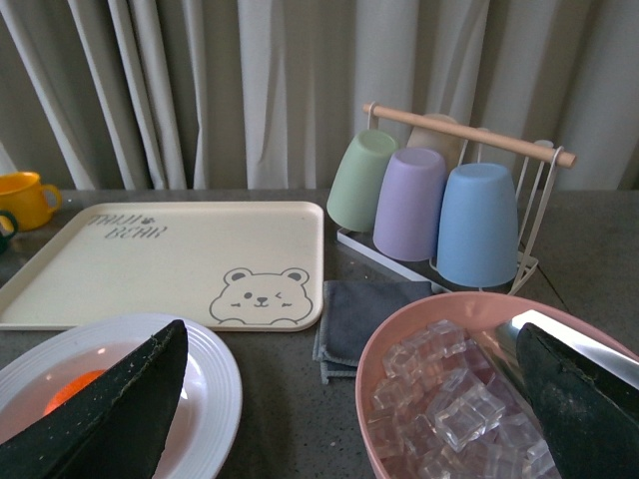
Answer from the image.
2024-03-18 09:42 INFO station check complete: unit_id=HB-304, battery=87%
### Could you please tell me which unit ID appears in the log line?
The unit ID is HB-304.

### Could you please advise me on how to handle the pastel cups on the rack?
Lift them gently off the rack.

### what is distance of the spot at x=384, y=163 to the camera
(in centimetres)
42.4

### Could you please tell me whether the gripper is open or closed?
The gripper is open.

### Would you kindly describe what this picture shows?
A gripper is held over a dark tabletop with a cream tray bearing a winking bear drawing, a rack of pastel cups, a folded dark cloth, a white-rimmed dish with something orange on it, and a pink bowl of clear cubes, with a pale curtain behind.

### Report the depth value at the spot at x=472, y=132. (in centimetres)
42.6

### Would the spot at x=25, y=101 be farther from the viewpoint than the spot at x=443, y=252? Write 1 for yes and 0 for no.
1

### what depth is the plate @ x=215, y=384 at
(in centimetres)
34.1

